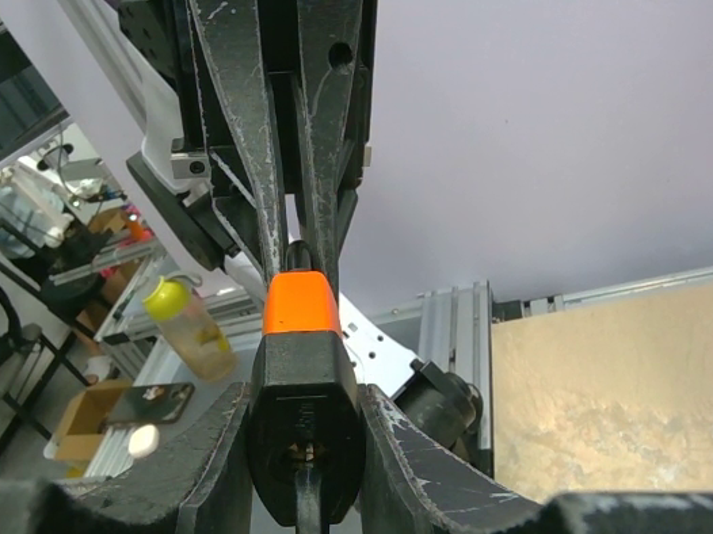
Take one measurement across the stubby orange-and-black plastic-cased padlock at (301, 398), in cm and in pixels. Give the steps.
True size ≈ 2.0 cm
Edges: (252, 398), (357, 398)
Size in the image = 357 - 252 = 105 px
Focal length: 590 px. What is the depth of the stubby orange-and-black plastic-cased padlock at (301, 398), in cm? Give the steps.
Distance = focal length * true size / size in the image = 590 * 2.0 / 105 = 11.2 cm
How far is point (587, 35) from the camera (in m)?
0.577
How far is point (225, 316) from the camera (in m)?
1.043
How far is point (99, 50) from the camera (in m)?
0.651
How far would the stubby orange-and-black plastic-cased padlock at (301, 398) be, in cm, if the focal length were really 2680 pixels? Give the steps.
Distance = focal length * true size / size in the image = 2680 * 2.0 / 105 = 51.0 cm
